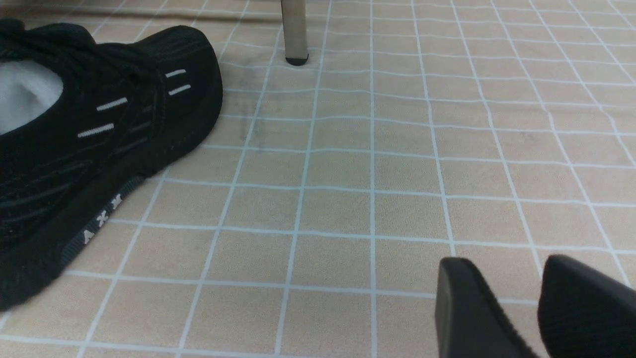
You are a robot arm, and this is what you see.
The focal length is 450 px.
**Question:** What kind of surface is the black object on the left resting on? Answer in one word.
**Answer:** Tiles

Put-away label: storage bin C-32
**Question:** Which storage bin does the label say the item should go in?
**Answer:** The item should go in storage bin C-32.

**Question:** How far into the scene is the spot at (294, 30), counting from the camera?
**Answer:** Approximately 42.3 cm

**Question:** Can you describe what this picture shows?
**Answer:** A black shoe sits on a beige tiled floor near a furniture leg, with two dark gripper fingers at the lower right.

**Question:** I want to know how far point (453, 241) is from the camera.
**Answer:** Approximately 27.8 cm

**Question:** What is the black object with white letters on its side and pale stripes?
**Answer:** It looks like a shoe.

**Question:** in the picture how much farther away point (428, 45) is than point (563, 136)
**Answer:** Approximately 11.5 cm

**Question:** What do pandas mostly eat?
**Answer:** Pandas mostly eat bamboo.

